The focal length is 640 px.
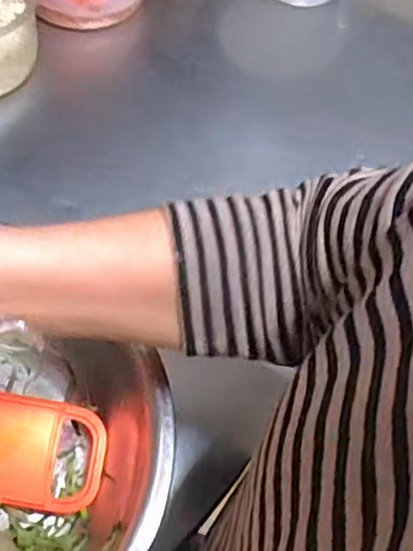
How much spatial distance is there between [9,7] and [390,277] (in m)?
0.629

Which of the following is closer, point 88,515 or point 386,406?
point 386,406

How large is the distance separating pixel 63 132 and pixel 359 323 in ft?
1.832

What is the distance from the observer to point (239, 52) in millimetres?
1033

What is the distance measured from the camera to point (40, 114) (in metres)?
0.742

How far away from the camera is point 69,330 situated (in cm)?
35.3

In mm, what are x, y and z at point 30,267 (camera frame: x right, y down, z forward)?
(-93, -4, 327)

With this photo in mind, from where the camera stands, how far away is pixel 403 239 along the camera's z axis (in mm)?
281

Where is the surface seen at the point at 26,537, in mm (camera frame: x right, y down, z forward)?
(-143, 209, 474)

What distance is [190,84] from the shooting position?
31.86 inches

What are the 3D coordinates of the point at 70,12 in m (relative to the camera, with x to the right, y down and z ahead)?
(-0.166, -0.311, 0.776)

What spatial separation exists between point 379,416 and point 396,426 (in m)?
0.010

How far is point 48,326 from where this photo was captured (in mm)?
346

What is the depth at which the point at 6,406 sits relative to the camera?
19.65 inches

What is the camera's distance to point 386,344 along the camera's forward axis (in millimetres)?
271

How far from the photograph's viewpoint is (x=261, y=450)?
0.304m

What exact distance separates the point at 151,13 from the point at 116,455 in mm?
567

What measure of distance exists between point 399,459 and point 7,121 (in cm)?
62.6

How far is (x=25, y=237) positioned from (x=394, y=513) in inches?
8.63
